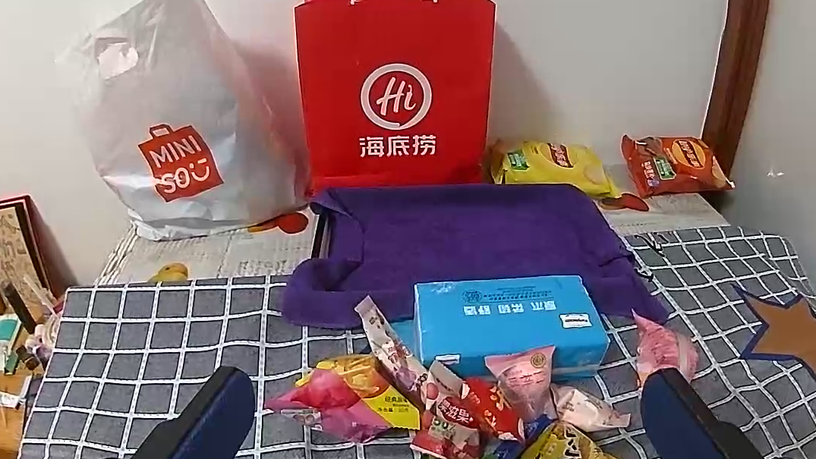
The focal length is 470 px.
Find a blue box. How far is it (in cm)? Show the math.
Position in the image: (467, 322)
Endpoints: (415, 332), (603, 325)
Apparent span = sqrt((603 - 415)^2 + (332 - 325)^2) = 188 px
Physical span ≈ 15.6 cm
Depth = focal length * physical span / apparent span = 470 * 15.6 / 188 = 39.0 cm
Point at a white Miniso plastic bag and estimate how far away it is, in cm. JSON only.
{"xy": [176, 120], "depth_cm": 44.6}
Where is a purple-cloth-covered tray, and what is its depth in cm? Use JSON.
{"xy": [395, 240], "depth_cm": 54.8}
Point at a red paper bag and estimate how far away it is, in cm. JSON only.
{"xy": [395, 68], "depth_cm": 51.4}
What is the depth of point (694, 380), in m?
0.386
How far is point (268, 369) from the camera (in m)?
0.387
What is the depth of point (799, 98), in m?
0.554
